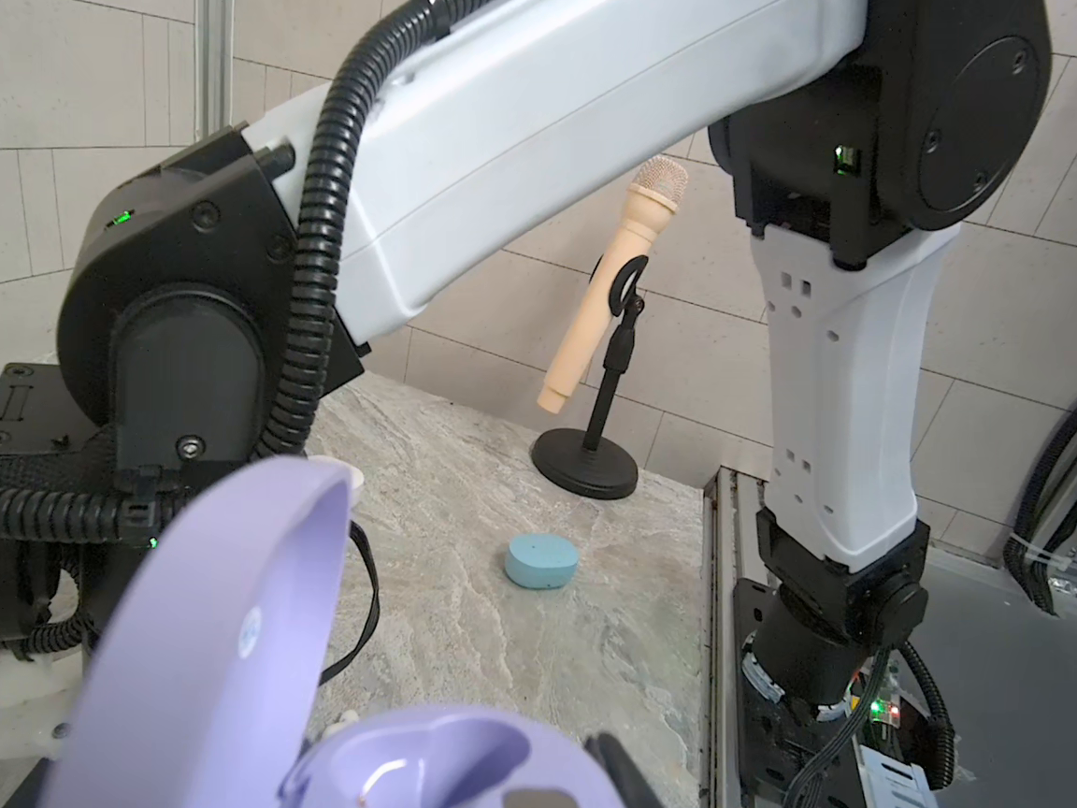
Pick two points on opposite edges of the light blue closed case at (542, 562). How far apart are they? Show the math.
True span ≈ 6.0 cm
Endpoints: (504, 562), (579, 562)
Apparent span = 579 - 504 = 75 px
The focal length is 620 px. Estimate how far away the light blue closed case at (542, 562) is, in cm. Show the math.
Depth = focal length × true span / apparent span = 620 × 6.0 / 75 = 49.6 cm
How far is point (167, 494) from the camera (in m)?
0.149
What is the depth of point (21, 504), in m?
0.146
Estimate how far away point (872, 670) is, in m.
0.450
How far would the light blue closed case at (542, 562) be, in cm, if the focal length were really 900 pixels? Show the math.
Depth = focal length × true span / apparent span = 900 × 6.0 / 75 = 72.0 cm
